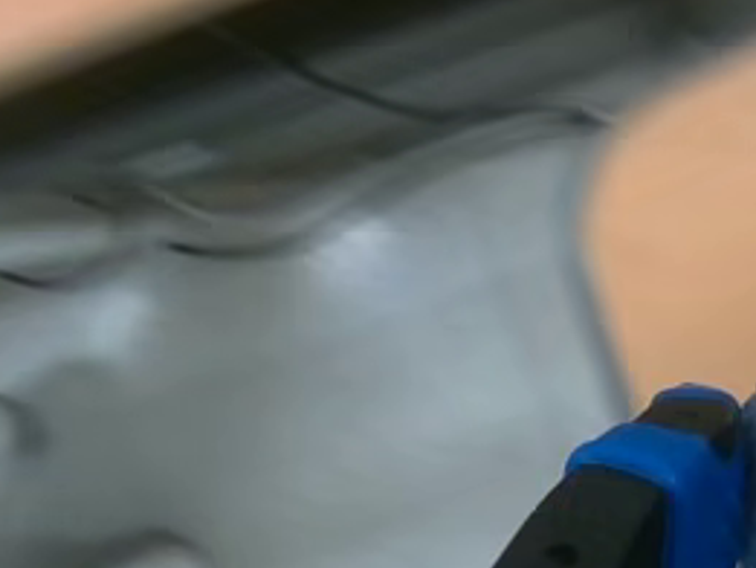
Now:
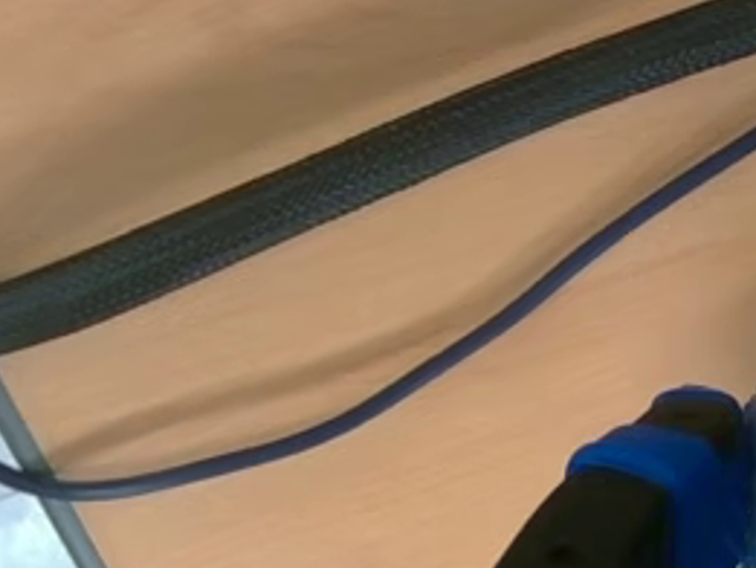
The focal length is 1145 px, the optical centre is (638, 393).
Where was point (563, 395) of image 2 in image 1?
out of view
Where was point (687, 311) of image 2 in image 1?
out of view
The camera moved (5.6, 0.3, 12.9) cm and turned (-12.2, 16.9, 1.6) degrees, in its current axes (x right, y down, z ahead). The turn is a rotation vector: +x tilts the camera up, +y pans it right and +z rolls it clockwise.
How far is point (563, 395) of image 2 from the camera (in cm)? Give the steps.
In image 1: out of view, so can't triangulate
Estimated depth ≈ 32.3 cm
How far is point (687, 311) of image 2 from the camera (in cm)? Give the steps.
In image 1: out of view, so can't triangulate
Estimated depth ≈ 32.1 cm
